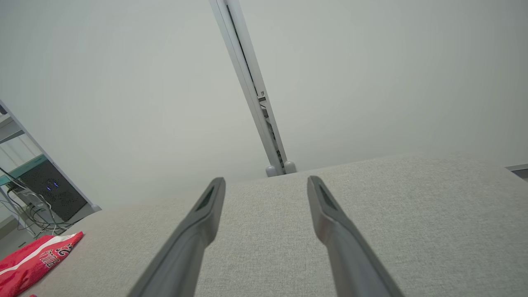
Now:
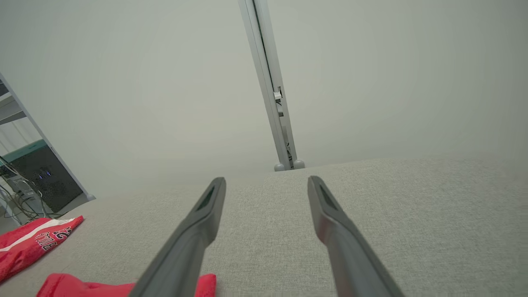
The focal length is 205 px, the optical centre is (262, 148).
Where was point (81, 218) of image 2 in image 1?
[81, 233]
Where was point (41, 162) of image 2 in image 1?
[47, 174]
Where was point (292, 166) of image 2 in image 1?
[283, 168]
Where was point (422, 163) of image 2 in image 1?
[396, 165]
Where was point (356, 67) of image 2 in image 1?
[336, 66]
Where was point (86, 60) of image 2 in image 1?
[73, 78]
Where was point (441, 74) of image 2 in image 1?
[423, 66]
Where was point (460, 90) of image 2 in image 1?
[444, 81]
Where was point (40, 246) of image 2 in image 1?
[44, 263]
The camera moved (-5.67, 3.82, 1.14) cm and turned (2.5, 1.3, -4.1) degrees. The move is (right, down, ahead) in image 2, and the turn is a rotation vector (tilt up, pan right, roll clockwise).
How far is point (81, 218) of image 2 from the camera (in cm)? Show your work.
In image 1: (81, 233)
Lens distortion: too large to triangulate
Depth ≈ 46.7 cm
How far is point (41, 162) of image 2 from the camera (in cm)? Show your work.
In image 1: (47, 174)
Lens distortion: too large to triangulate
Depth ≈ 128.6 cm
